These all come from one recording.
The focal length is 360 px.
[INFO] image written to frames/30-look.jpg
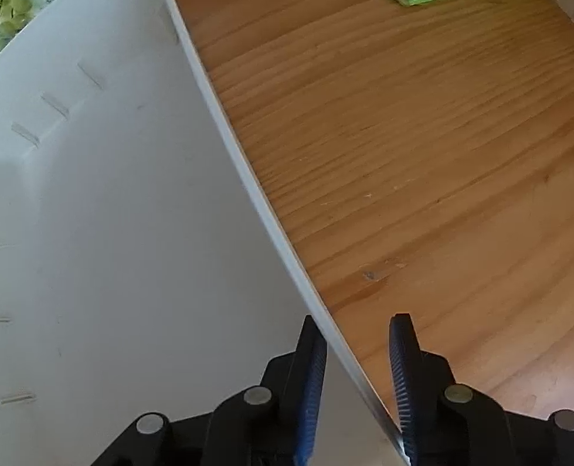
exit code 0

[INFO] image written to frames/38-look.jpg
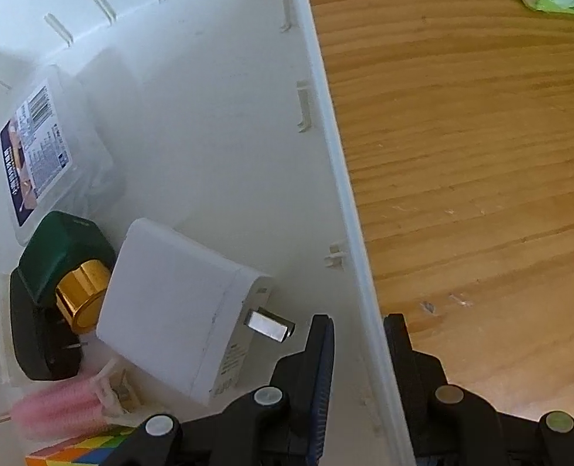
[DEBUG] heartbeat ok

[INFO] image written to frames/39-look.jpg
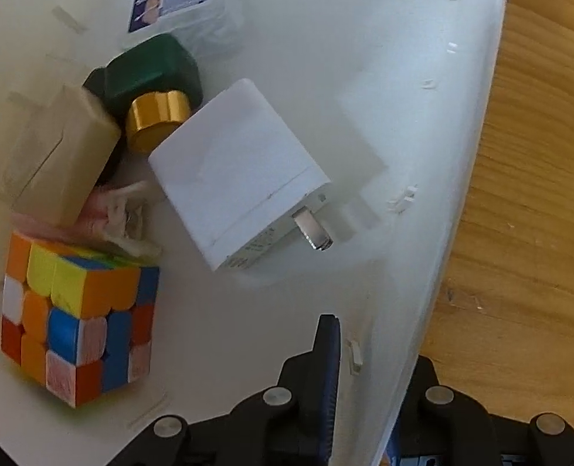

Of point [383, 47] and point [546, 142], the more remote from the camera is point [546, 142].
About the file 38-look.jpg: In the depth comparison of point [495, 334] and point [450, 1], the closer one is point [495, 334].
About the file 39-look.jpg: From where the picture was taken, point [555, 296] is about 0.169 metres away.
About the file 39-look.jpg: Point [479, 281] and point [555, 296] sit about 0.053 metres from each other.
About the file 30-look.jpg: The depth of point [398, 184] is 0.207 metres.
